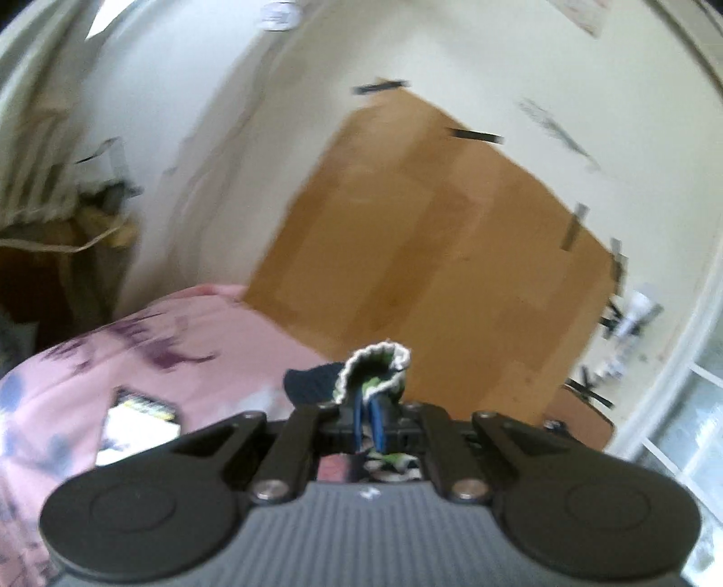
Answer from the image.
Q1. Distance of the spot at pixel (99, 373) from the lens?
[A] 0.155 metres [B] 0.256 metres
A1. B

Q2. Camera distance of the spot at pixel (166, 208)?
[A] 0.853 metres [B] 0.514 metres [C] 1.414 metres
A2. B

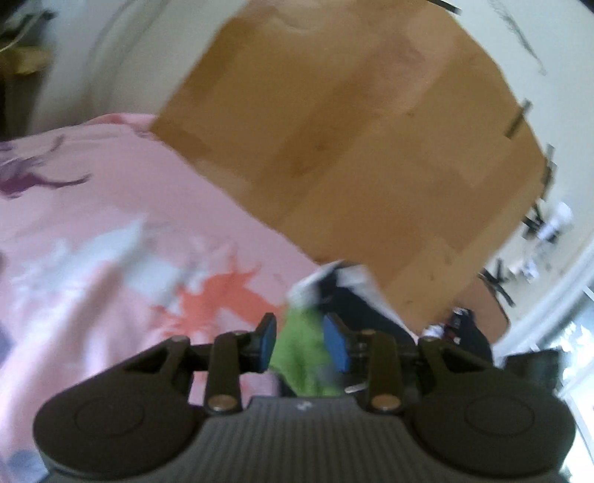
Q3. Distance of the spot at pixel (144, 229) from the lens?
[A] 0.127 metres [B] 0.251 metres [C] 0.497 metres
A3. B

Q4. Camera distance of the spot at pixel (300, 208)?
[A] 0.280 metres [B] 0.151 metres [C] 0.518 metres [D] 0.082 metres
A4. C

